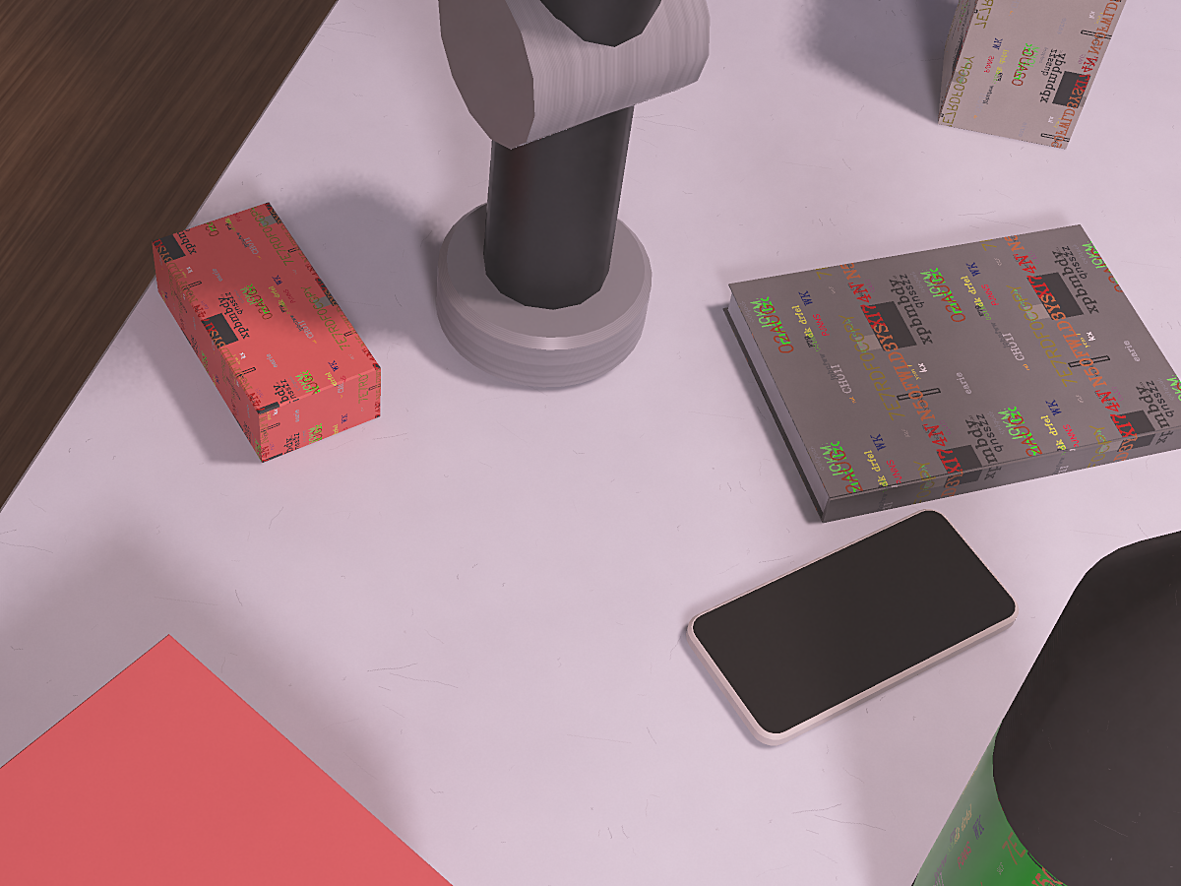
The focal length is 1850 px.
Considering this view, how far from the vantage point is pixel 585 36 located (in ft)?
2.384

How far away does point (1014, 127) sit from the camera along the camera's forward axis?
101.2cm

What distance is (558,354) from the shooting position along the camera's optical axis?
0.855 m

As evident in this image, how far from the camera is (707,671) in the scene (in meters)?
0.789

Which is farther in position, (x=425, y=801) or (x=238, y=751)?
(x=425, y=801)

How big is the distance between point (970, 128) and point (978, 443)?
0.781 feet

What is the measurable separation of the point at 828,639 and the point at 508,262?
8.81 inches

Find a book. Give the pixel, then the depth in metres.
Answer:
[955,370], 0.884 metres

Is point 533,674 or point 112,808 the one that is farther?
point 533,674

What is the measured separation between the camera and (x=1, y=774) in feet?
2.073

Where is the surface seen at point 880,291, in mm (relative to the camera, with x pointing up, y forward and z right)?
(75, 911, 143)

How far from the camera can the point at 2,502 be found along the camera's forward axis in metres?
1.904

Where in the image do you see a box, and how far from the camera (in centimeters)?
[267,331], 83.4 centimeters

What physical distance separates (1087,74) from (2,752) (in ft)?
2.091

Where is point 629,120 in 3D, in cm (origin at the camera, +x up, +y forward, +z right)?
(13.9, 79.7, 1.7)

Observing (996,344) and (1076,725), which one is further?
(996,344)

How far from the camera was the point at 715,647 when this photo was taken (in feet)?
2.584

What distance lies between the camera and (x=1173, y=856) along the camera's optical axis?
1.769 ft

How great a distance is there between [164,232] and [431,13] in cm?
119.3
